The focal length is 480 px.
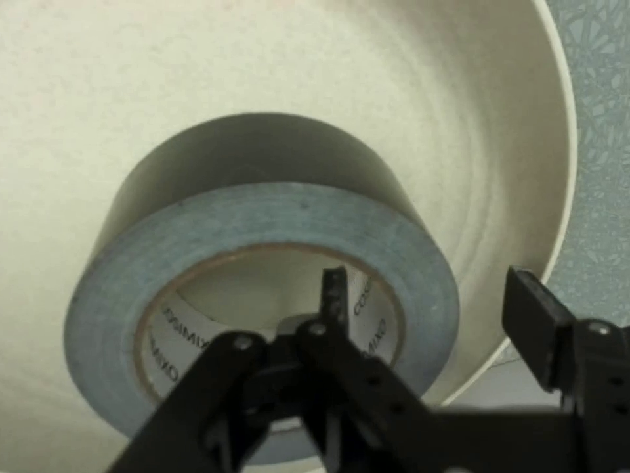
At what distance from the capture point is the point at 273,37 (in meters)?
0.152

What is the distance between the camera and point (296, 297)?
0.200 meters

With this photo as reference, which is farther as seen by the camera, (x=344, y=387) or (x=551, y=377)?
(x=551, y=377)

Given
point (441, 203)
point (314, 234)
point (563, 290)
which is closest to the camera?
point (314, 234)

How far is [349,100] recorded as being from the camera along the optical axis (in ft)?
0.545

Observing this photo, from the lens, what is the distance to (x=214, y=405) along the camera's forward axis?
0.313 ft

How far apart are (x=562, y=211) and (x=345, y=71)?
0.310 ft

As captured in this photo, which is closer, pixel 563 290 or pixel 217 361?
pixel 217 361

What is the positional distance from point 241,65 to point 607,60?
0.134 m

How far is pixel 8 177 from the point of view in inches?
6.46

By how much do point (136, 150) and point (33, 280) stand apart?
6.6 cm

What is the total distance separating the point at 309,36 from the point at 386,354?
0.355ft

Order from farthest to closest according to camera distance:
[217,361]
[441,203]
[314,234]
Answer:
[441,203] > [314,234] > [217,361]

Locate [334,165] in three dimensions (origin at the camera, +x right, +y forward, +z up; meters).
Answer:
(0.006, 0.138, 0.021)

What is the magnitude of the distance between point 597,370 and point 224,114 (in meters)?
0.130

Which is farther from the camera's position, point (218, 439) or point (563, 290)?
point (563, 290)

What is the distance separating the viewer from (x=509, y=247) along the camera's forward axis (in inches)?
7.65

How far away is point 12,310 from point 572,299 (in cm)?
25.5

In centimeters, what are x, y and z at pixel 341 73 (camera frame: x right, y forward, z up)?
(0.9, 16.1, 5.4)

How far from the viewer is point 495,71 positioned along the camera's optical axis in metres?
0.158

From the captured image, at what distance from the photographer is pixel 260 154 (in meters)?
0.137

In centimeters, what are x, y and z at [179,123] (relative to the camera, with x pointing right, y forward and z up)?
(-4.5, 16.3, 3.8)

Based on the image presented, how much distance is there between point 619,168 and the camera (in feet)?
0.666
